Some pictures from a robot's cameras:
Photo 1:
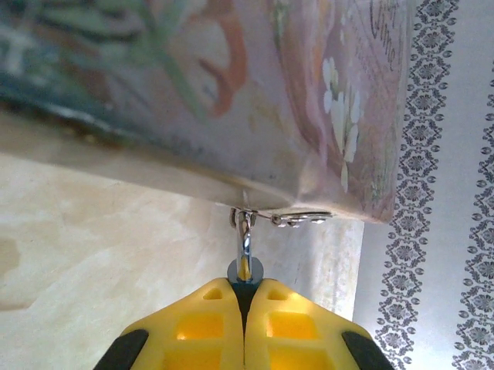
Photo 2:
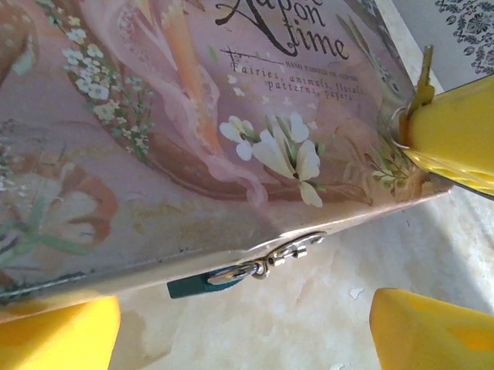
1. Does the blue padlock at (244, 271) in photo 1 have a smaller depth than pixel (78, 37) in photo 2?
no
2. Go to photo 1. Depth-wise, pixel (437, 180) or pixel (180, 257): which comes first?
pixel (180, 257)
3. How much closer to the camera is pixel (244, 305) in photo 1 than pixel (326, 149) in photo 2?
3 centimetres
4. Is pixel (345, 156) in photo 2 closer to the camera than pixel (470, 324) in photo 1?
yes
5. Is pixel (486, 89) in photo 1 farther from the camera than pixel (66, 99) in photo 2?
yes
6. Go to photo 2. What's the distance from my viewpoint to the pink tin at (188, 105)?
8 centimetres
